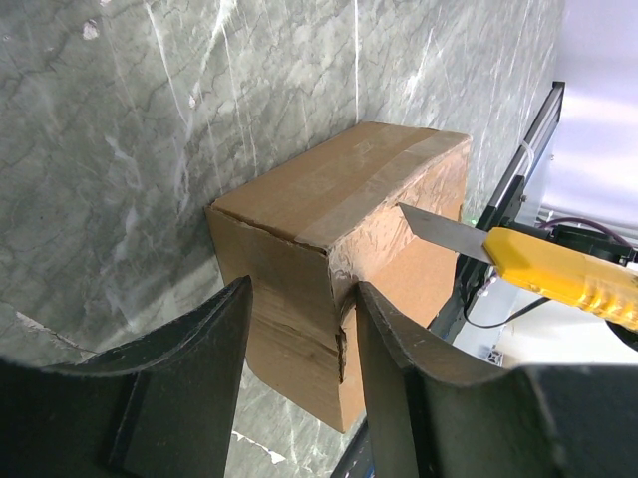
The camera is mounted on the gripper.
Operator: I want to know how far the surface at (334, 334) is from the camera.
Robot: 137 mm
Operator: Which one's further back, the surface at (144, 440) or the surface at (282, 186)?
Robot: The surface at (282, 186)
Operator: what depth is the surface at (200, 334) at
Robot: 91 mm
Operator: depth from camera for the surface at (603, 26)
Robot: 515 mm
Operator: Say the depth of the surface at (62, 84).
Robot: 103 mm
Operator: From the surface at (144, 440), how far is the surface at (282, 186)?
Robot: 108 mm
